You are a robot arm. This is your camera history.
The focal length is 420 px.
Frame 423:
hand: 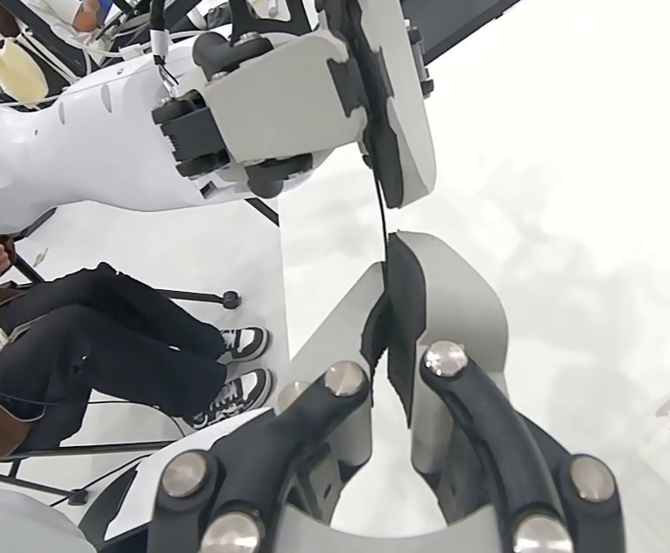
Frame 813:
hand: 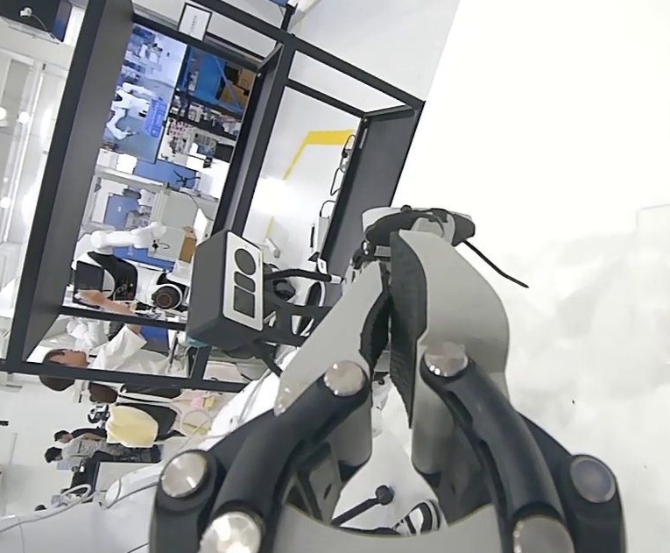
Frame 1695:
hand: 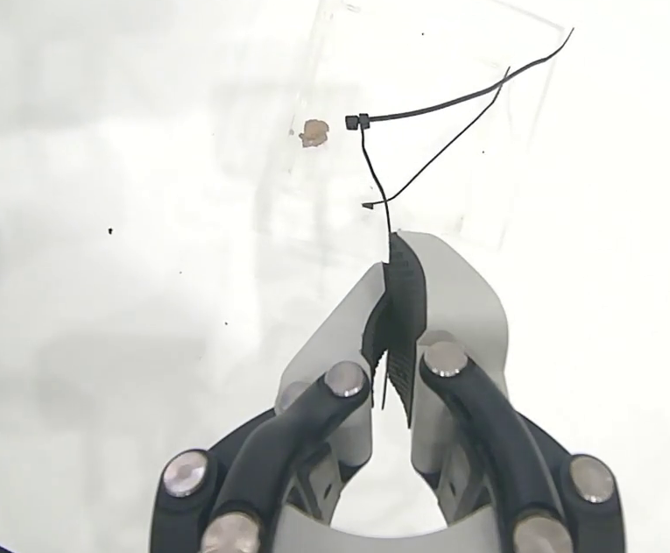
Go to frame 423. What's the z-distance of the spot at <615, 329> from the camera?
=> I'd say 0.228 m.
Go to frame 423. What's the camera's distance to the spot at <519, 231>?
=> I'd estimate 0.291 m.
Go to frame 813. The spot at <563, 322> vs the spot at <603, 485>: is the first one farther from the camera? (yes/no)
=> Yes
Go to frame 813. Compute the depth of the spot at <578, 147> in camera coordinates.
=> About 0.321 m from the camera.
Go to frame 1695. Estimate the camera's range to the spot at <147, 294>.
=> Close to 0.204 m.
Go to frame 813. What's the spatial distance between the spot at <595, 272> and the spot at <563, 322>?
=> Best guess: 0.048 m.
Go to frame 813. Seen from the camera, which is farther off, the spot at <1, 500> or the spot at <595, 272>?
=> The spot at <1, 500>, it's more distant.
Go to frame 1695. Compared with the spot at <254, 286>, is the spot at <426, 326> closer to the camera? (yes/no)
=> Yes
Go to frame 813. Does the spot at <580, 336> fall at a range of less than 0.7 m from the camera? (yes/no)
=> Yes
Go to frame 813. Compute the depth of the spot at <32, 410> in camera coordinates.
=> Close to 4.201 m.
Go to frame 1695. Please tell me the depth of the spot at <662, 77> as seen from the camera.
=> Somewhere near 0.198 m.
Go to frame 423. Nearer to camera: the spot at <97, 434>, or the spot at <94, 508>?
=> The spot at <94, 508>, it seems.
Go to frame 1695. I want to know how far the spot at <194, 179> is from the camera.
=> Roughly 0.195 m from the viewpoint.
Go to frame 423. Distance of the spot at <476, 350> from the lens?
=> The camera is 0.087 m from the spot at <476, 350>.
